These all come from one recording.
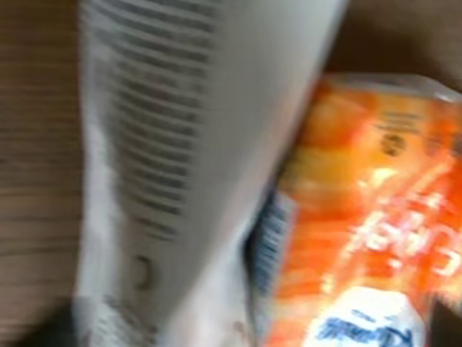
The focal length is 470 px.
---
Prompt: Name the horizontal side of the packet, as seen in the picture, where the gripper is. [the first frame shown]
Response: left

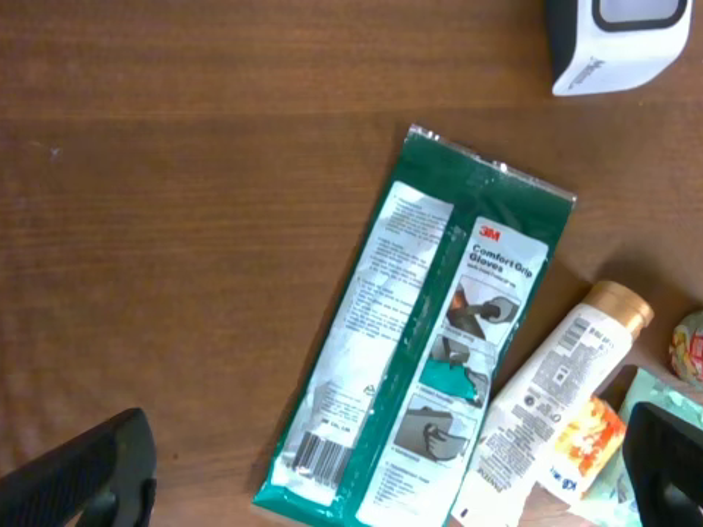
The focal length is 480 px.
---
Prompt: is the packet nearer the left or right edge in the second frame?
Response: right

